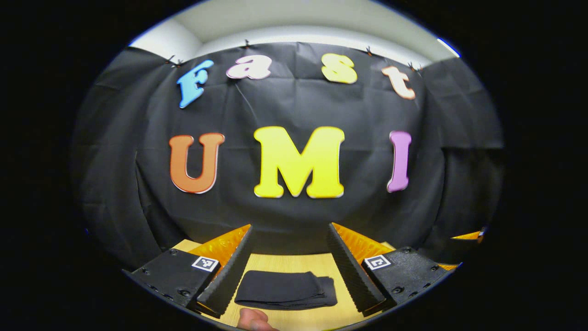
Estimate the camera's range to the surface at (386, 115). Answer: 48.7cm
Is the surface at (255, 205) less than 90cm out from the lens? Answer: yep
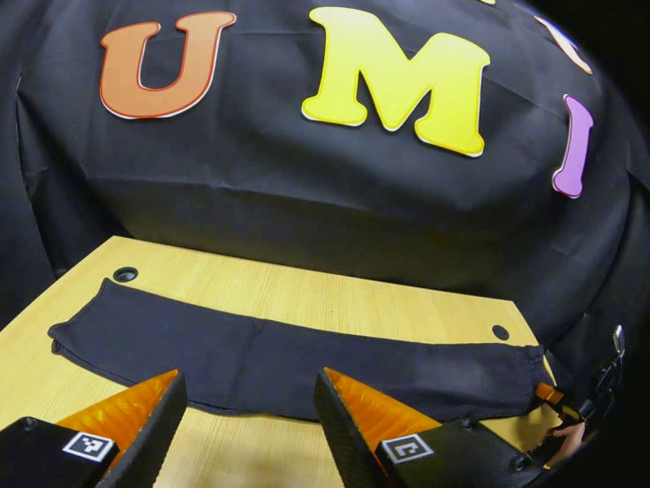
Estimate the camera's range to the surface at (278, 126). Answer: 44.1cm
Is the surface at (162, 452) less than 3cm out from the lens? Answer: nope
